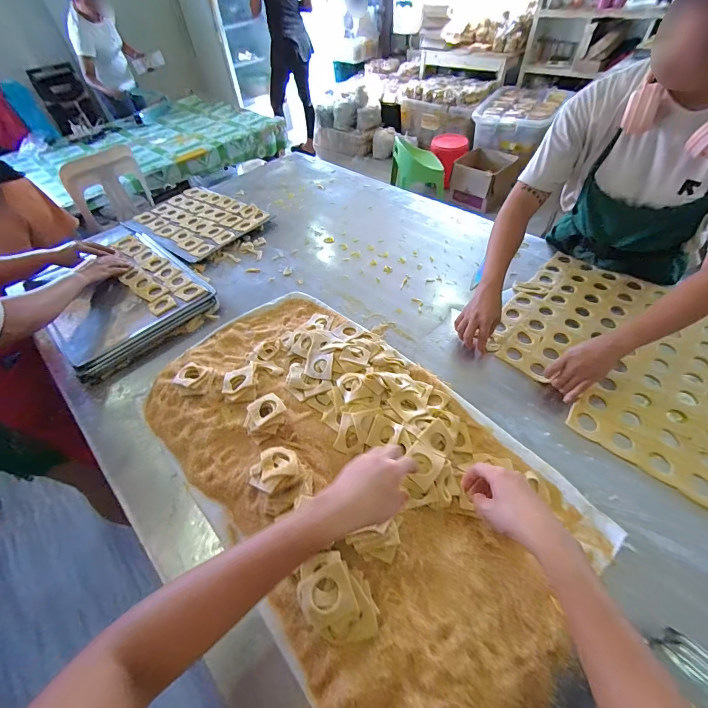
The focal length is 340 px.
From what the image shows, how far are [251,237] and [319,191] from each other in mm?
367

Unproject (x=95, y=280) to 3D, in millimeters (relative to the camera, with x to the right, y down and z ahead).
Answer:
(-681, -193, 886)

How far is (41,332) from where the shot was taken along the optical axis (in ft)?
2.600

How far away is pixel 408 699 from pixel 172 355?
2.388ft

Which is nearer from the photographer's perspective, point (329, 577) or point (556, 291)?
point (329, 577)

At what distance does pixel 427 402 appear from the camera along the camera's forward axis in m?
0.652

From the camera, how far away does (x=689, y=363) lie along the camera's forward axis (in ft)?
2.292

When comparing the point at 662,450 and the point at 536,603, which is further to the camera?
the point at 662,450

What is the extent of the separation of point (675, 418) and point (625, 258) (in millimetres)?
447

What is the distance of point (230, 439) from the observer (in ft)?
1.981

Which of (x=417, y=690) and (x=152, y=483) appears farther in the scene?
(x=152, y=483)

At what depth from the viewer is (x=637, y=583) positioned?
1.557 feet

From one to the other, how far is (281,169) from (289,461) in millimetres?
1300

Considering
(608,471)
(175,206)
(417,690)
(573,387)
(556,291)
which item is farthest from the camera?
(175,206)

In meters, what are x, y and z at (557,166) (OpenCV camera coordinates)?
(0.436, -0.402, 0.741)

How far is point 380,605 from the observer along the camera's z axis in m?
0.446

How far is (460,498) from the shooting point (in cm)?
52.2

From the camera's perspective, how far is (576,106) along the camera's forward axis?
2.271ft

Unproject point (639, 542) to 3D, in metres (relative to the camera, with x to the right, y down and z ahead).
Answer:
(0.412, 0.273, 0.502)

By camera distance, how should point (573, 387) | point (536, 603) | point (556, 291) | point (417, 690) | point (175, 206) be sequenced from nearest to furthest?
point (417, 690)
point (536, 603)
point (573, 387)
point (556, 291)
point (175, 206)

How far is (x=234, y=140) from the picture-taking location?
240.3 centimetres

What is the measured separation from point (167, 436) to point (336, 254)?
2.176 ft

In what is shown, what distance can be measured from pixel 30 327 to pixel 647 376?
1309 millimetres
